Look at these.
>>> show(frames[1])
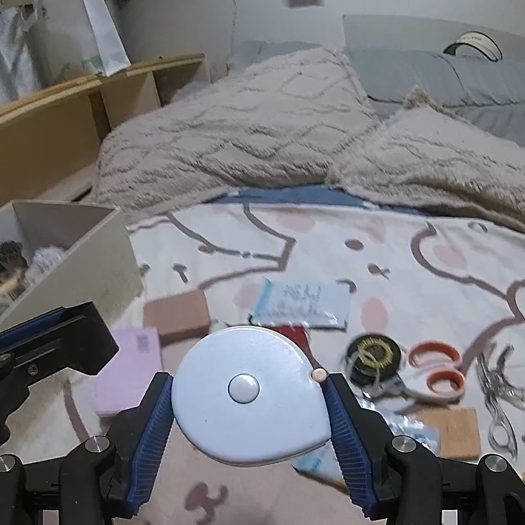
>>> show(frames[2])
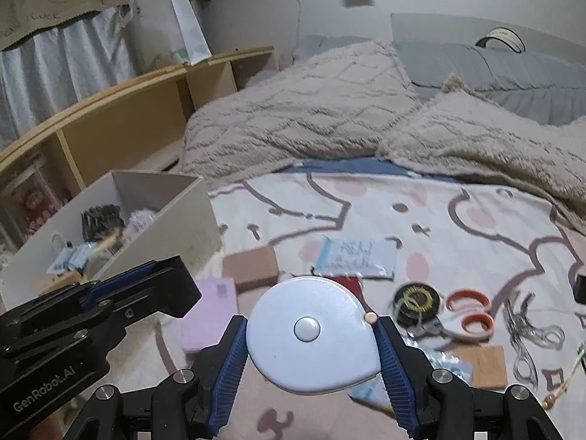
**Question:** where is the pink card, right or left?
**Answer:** left

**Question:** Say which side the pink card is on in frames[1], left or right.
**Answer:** left

